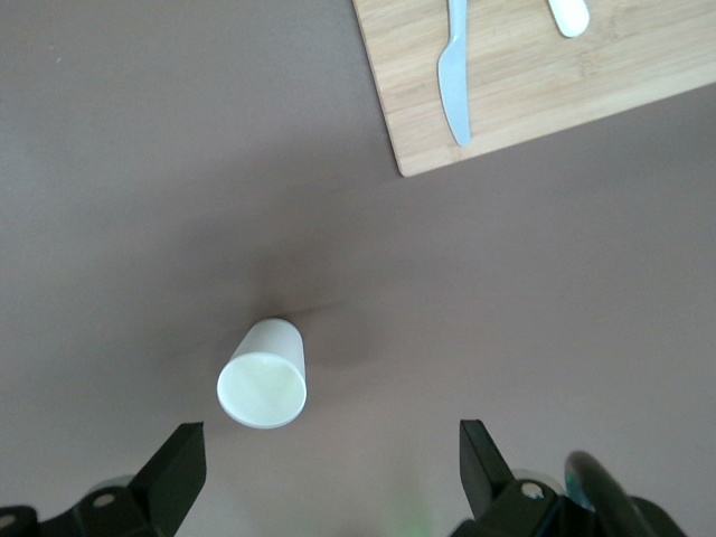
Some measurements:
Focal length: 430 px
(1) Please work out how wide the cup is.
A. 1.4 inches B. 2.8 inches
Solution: B. 2.8 inches
